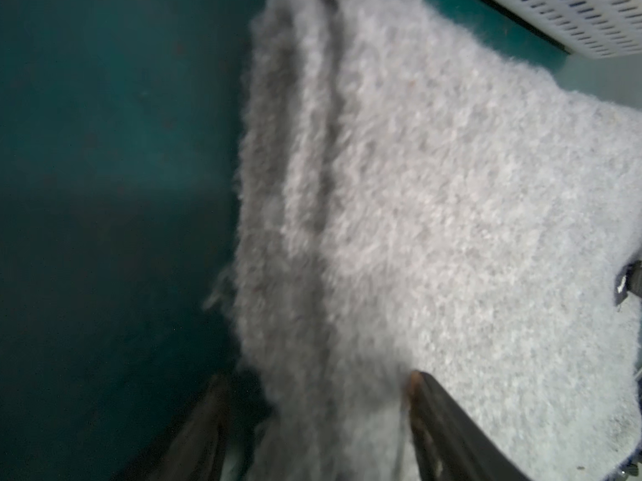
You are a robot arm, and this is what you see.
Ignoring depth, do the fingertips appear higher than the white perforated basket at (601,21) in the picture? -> no
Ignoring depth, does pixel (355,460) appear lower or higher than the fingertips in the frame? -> lower
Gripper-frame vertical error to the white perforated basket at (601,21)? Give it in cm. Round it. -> up by 11 cm
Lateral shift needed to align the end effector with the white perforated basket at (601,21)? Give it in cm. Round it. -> right by 13 cm
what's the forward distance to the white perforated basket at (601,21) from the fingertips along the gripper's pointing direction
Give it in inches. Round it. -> 4 in
